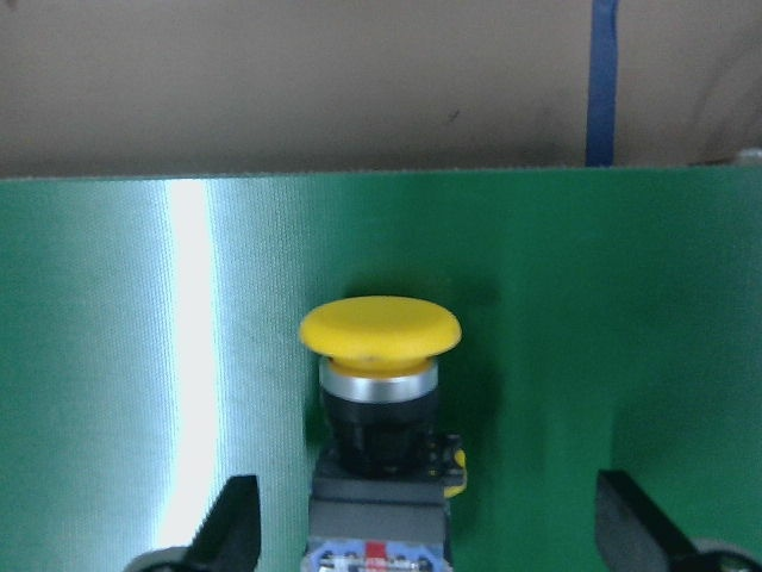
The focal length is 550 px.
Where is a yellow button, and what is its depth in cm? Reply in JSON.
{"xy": [387, 336], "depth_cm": 12.9}
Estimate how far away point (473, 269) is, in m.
0.153
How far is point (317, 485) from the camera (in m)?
0.135
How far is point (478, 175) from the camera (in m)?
0.149
